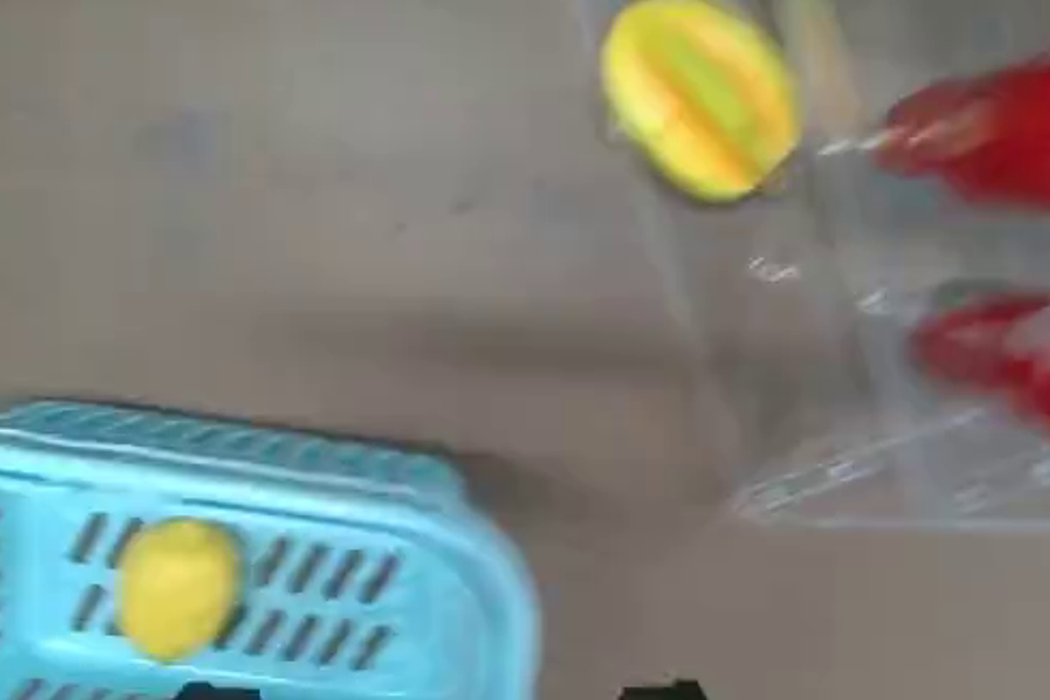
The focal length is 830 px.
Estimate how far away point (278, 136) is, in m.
0.438
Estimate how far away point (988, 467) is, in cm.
48.5
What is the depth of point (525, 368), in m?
0.470
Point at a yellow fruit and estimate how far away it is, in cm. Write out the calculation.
Location: (694, 76)
Edges: (623, 12), (776, 165)
Apparent size = √((776 − 623)² + (165 − 12)²) = 216 px
True size ≈ 10.1 cm
Distance = focal length × true size / apparent size = 830 × 10.1 / 216 = 38.8 cm
